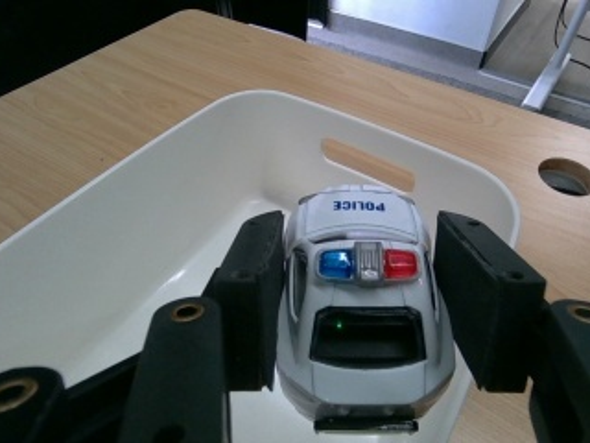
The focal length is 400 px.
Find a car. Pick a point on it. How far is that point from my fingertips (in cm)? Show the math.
Where the fingertips would meet: pixel (357, 252), depth ≈ 11.2 cm
Car: pixel (365, 344), depth ≈ 7.5 cm
Forward = object depth - fingertip depth = 7.5 - 11.2 = -3.7 cm
Right of the fingertips ≈ -0.1 cm
Down from the fingertips ≈ 1.5 cm
Total distance = √(forward² + right² + down²) = √((-3.7)² + (-0.1)² + 1.5²) = 4.0 cm
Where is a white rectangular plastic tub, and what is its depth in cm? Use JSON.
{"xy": [50, 305], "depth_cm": 21.2}
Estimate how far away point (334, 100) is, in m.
0.427
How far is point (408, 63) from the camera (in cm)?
172.3
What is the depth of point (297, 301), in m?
0.082
